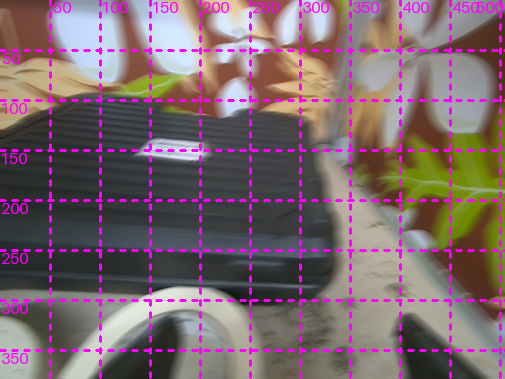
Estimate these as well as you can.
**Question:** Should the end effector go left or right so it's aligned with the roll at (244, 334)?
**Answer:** left

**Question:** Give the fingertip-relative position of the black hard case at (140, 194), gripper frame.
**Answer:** left 0.124 m; up 0.007 m; forward 0.108 m

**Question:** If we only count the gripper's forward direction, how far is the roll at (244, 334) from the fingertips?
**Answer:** 0.039 m

